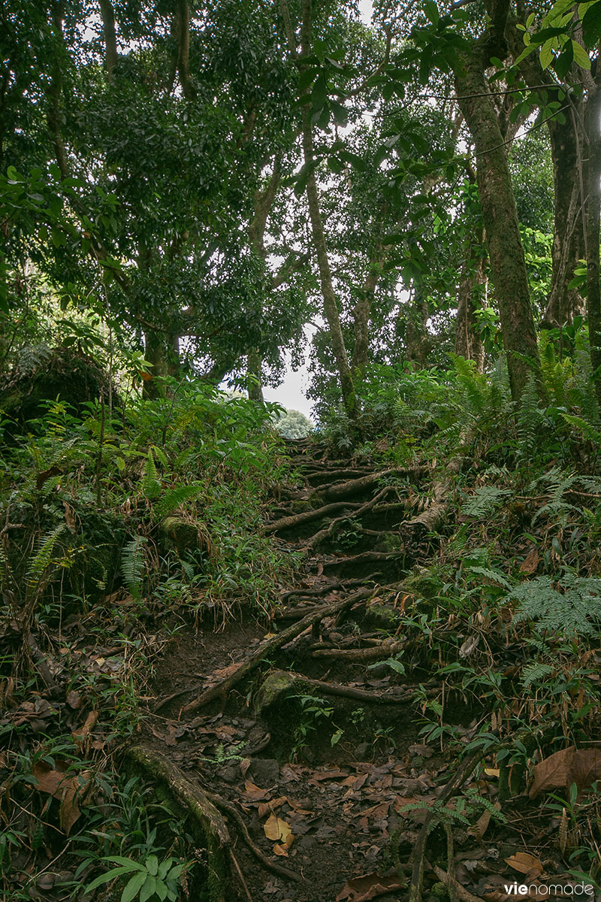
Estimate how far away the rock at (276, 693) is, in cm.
310.9
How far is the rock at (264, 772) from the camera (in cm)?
272.3
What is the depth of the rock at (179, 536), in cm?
427.3
